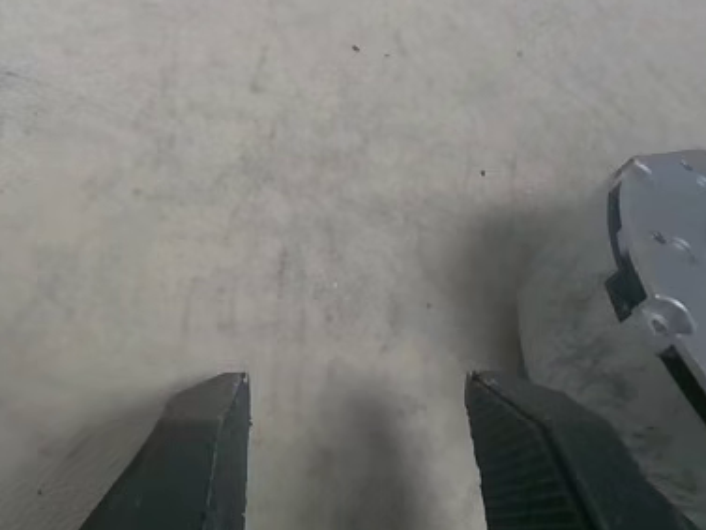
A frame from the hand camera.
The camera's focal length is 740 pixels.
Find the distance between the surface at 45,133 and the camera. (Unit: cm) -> Close to 11.1 centimetres.
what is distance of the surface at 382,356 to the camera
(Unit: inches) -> Estimated at 4.4 inches.
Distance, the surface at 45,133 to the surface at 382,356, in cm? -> roughly 6.2 centimetres
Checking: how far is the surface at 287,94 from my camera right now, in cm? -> The camera is 14.3 centimetres from the surface at 287,94.
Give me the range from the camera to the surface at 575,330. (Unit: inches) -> Maybe 5.0 inches.
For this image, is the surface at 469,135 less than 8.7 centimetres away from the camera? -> No.
